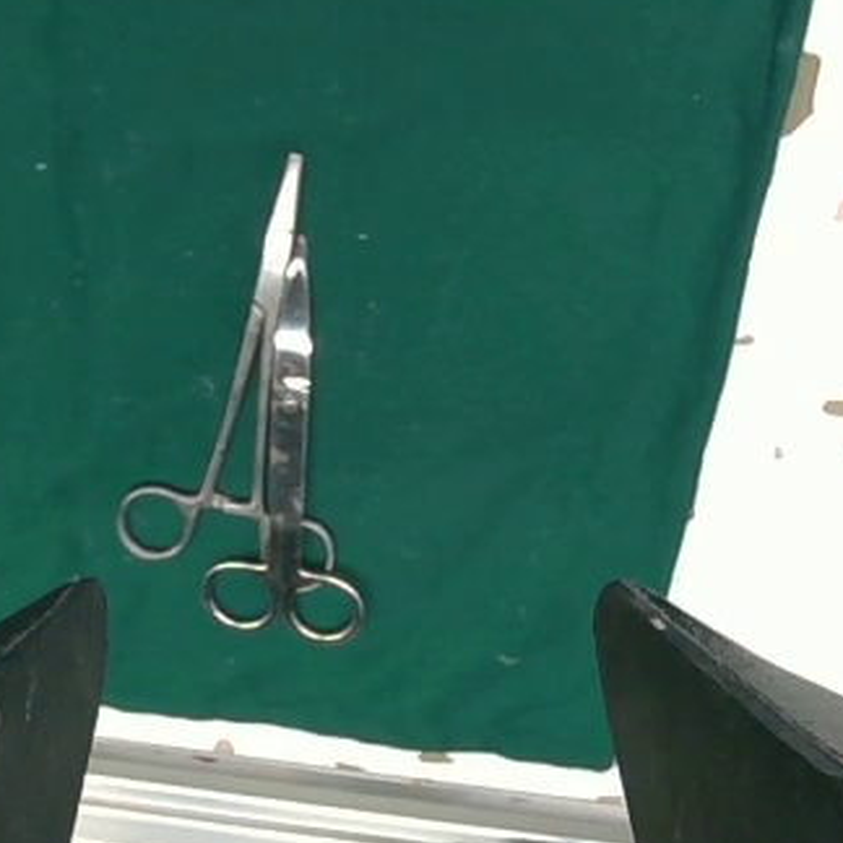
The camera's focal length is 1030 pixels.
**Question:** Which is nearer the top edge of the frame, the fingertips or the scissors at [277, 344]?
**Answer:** The scissors at [277, 344]

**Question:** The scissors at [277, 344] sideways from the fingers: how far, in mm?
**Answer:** Left: 22 millimeters

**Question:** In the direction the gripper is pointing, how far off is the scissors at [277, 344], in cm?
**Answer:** 13.4 centimeters

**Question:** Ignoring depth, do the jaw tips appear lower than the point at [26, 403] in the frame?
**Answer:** Yes

